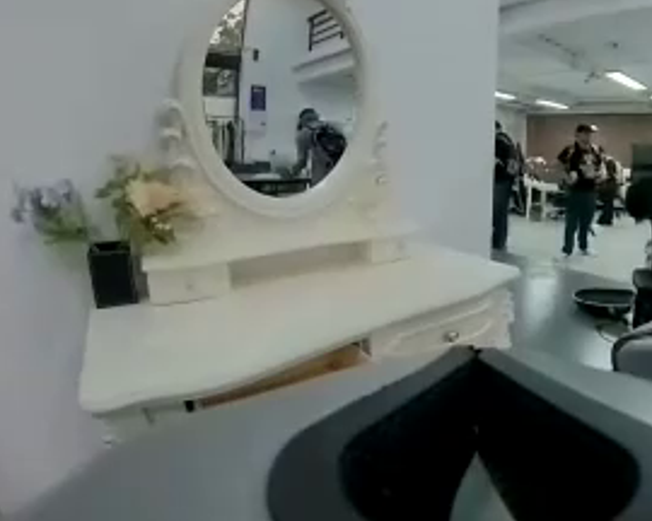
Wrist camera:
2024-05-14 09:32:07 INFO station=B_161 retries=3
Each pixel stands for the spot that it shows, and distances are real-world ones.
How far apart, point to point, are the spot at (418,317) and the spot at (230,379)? 40.3 centimetres
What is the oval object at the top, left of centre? A mirror
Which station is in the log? B_161
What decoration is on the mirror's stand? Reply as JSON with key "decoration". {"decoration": "carved scrollwork"}
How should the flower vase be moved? Grip the vase, not the flowers
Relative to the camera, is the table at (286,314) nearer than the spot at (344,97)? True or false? true
